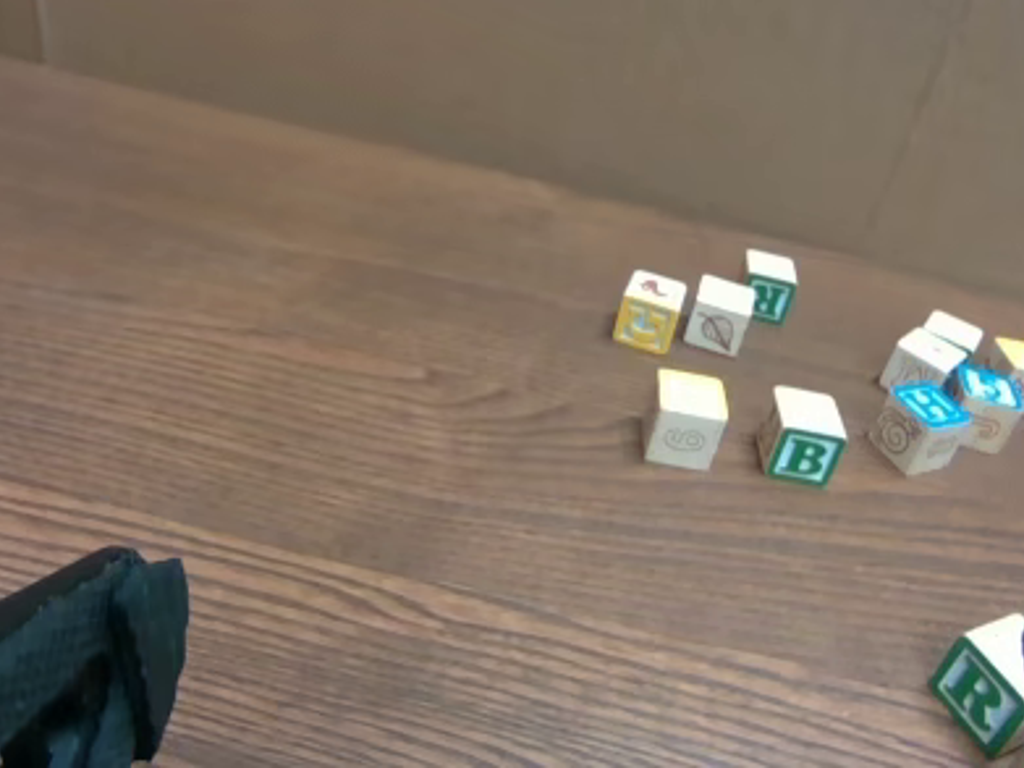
Determine the physical width of the blue-edged cube near (923, 423). Answer in cm. Number only. 4.1
